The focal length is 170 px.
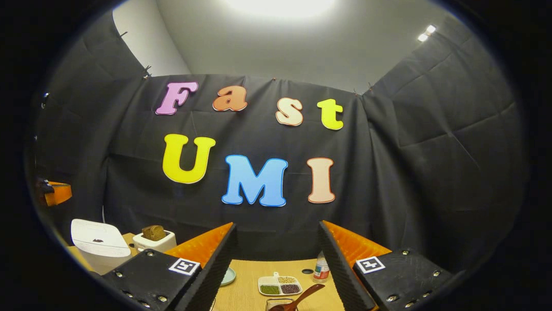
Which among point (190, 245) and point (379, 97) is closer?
point (190, 245)

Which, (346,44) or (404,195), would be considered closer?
(404,195)

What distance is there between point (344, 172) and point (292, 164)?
0.358 metres

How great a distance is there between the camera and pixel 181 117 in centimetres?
95.9

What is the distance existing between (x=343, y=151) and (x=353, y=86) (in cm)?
250.5

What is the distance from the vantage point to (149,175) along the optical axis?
80.2 cm

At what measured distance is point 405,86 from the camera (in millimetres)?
694

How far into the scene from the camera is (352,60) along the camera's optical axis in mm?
2070

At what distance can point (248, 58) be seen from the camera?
2368 mm

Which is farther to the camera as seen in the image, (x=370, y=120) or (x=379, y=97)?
(x=370, y=120)

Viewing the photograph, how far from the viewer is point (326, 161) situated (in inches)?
40.85

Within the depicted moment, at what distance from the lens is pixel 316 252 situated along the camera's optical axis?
84.3 centimetres

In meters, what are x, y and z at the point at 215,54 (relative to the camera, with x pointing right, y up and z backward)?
(-1.071, 2.009, -2.246)

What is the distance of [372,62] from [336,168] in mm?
2400

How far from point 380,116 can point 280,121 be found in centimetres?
70.9

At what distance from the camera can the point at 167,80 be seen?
3.328 ft

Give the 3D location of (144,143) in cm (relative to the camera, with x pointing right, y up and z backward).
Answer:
(-88.0, 8.5, -84.3)
